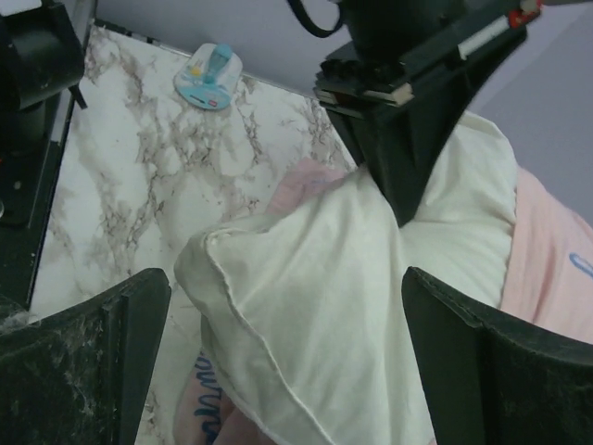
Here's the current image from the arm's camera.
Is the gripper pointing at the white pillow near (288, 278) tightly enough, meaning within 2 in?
yes
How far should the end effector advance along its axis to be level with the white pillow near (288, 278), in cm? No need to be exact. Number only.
2
